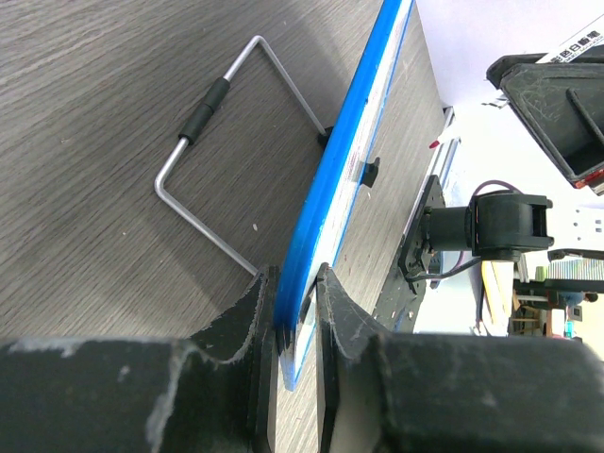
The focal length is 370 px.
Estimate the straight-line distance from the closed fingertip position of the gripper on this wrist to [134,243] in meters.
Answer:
0.095

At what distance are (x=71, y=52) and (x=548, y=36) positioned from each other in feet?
2.146

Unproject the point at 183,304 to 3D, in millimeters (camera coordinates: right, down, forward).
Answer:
(-69, 44, 214)

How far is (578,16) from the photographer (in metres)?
0.530

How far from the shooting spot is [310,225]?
3.85 inches

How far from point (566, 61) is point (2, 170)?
0.891ft

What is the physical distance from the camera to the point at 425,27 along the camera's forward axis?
608 millimetres

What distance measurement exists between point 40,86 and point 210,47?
10.9cm

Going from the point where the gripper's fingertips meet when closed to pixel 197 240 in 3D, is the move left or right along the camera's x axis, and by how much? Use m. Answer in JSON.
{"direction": "left", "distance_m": 0.060}

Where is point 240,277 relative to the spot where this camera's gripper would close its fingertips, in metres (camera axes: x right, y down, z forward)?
(-0.039, 0.015, 0.101)

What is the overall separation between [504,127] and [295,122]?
552 millimetres

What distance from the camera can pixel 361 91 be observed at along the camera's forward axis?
10.5 cm

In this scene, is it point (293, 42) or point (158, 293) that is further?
point (293, 42)

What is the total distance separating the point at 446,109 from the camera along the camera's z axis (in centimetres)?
69.3

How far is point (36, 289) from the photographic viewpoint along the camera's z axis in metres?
0.156

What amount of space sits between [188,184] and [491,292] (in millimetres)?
814

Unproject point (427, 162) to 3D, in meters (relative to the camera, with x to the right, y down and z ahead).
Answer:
(0.193, -0.102, 0.575)

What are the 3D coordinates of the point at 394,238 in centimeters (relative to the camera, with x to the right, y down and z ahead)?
(11.6, 1.2, 46.6)

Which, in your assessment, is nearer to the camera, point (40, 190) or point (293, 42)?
point (40, 190)

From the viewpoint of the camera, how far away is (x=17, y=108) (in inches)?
6.00

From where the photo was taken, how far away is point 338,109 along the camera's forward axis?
1.189ft

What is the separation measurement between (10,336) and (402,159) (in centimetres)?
44.9

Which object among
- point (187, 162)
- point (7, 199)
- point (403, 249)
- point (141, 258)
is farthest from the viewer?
point (403, 249)

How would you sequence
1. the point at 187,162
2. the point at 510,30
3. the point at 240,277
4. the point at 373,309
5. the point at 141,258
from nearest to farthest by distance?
the point at 141,258, the point at 187,162, the point at 240,277, the point at 373,309, the point at 510,30

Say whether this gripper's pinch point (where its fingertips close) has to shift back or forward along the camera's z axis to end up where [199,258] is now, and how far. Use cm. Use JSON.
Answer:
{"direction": "forward", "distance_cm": 7.5}

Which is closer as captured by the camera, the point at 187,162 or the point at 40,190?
the point at 40,190

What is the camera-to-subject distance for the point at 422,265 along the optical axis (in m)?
0.502
